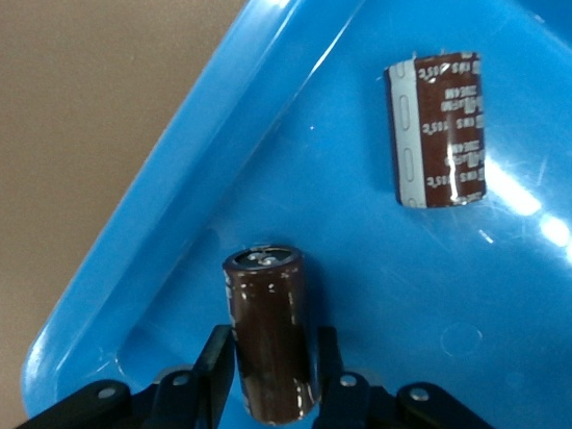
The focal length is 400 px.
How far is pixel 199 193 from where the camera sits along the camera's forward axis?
13.9 centimetres

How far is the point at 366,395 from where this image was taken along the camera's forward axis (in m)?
0.111

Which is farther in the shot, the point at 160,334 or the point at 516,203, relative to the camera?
the point at 160,334

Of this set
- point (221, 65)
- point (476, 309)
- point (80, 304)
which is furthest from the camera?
point (476, 309)

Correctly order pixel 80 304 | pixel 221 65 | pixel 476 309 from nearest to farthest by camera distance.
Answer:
pixel 221 65 < pixel 80 304 < pixel 476 309

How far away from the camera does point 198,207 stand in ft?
0.484

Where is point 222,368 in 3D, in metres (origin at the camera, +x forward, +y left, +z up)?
(0.142, 0.022, -0.054)

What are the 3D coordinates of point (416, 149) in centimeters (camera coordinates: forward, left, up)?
(12.1, -4.0, 2.0)

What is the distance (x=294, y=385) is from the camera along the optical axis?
0.144 m

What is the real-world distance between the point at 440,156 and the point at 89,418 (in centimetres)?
11.8

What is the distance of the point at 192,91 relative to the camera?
0.113 m

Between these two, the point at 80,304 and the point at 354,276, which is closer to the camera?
the point at 80,304

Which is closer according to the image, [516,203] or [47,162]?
[516,203]

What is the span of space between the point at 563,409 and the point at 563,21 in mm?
151

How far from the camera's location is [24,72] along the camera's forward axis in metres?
0.161

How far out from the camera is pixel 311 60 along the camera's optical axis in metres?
0.140

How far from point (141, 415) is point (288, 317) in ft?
0.174

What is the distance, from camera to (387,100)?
0.127m

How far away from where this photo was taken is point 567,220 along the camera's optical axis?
14.6 centimetres

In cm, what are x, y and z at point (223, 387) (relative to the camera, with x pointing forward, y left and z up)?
(14.6, 2.3, -6.2)

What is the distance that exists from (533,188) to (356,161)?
0.066 metres

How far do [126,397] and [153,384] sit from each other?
0.014 m

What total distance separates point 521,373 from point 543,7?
0.453 ft
